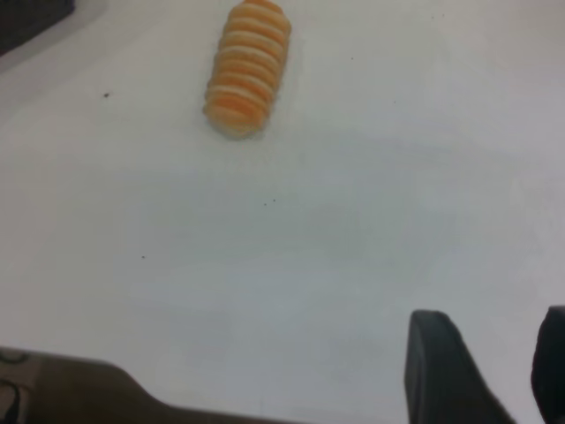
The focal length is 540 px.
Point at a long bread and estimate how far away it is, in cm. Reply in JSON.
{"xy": [247, 71], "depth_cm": 47.9}
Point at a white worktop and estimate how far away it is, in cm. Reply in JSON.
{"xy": [335, 230], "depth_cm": 45.7}
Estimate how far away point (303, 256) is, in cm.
44.7
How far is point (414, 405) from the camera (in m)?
0.119
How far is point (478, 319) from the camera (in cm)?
42.5
